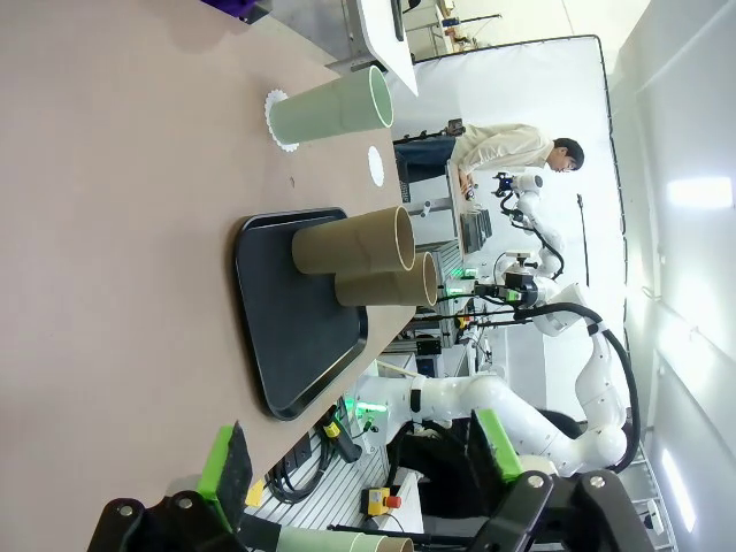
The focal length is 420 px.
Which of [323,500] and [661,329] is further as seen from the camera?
[661,329]

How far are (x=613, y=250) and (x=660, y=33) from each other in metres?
1.964

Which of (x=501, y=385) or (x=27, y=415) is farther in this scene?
(x=501, y=385)

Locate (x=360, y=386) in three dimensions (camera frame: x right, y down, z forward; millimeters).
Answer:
(-15, 277, 1064)

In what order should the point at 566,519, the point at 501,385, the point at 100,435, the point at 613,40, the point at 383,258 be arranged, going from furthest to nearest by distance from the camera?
the point at 613,40 → the point at 501,385 → the point at 383,258 → the point at 100,435 → the point at 566,519

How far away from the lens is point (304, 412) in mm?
564

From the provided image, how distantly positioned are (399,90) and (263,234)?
319.5 cm

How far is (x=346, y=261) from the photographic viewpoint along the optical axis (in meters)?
0.548

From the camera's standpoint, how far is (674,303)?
298.1 cm

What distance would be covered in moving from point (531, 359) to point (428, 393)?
1718 mm

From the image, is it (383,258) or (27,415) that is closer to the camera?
(27,415)

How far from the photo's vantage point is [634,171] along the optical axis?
326.7 cm

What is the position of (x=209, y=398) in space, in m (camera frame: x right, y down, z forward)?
(-0.162, 0.122, 0.400)

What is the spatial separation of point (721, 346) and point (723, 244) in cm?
74.2

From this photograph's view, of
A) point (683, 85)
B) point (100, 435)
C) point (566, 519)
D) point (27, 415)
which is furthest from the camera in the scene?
point (683, 85)

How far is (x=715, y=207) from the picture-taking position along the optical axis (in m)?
2.181

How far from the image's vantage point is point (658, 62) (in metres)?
2.535

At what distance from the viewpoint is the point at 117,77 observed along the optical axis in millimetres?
306

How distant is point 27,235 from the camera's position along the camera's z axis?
229mm

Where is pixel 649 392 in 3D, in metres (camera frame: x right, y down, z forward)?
(2.979, 1.181, 3.567)

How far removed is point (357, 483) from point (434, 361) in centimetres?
191.8

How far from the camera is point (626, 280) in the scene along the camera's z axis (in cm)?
348.4

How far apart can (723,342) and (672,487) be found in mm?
1550
